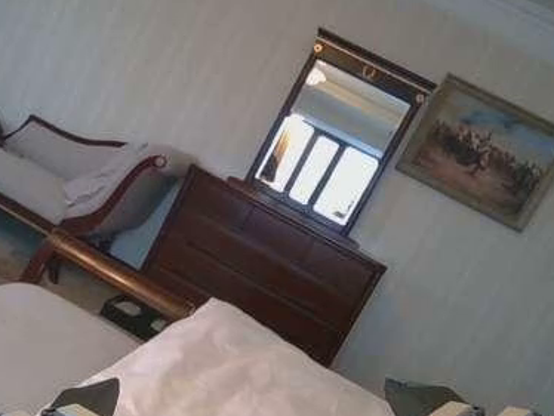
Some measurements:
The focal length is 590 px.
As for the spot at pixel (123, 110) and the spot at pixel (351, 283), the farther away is the spot at pixel (123, 110).
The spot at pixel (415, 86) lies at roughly 340 centimetres from the camera.
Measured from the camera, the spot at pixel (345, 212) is 344 centimetres away.
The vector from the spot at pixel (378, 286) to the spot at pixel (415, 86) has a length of 114 centimetres.
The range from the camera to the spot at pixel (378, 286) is 345 centimetres.
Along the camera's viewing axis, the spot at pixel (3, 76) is 358 centimetres out.
